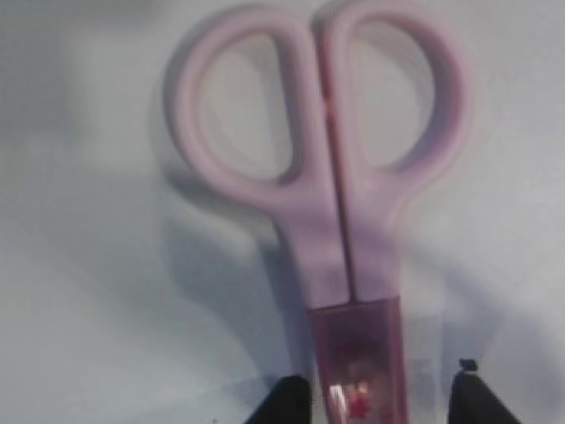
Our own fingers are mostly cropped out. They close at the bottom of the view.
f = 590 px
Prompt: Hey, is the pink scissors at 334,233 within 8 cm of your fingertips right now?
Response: Yes

